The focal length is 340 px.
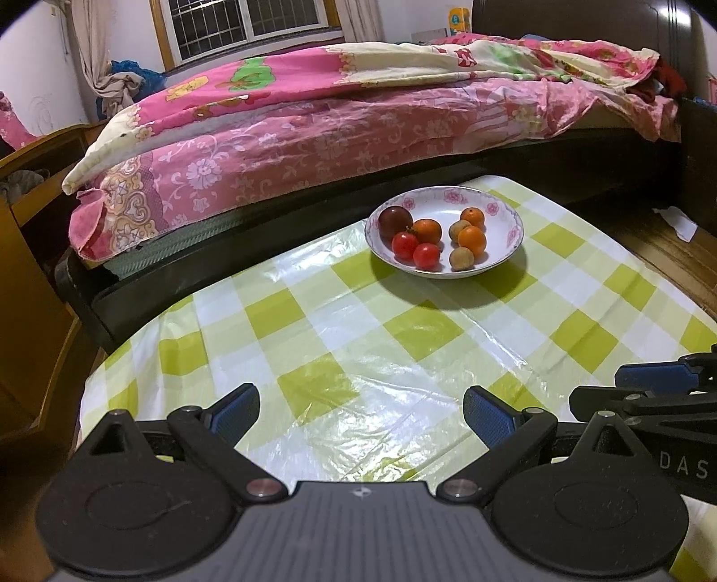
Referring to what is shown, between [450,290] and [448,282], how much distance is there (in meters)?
0.011

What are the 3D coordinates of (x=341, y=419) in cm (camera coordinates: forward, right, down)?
(25.6, -1.5, 8.7)

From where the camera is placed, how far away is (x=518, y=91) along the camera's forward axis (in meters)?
0.454

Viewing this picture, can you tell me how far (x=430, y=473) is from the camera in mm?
211

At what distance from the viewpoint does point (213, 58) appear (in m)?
1.990

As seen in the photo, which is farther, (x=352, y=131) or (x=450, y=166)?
(x=450, y=166)

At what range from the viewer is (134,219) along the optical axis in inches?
13.57

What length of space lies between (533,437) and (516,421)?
0.022 meters

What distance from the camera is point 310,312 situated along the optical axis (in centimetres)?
35.1

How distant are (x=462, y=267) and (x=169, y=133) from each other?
0.411 metres

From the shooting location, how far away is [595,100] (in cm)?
45.1

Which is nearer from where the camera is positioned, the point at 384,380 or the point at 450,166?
the point at 384,380

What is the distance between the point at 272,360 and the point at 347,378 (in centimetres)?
7.8

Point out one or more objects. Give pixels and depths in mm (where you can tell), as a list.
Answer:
- wooden cabinet (22, 313)
- white floral bowl (502, 211): 377 mm
- dark plum (395, 220): 374 mm

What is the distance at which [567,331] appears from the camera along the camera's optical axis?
273 mm

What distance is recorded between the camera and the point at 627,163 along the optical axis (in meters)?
0.669

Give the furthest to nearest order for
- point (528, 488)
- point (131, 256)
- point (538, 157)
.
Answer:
point (538, 157) → point (131, 256) → point (528, 488)

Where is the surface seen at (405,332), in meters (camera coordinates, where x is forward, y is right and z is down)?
(0.311, 0.042, 0.021)
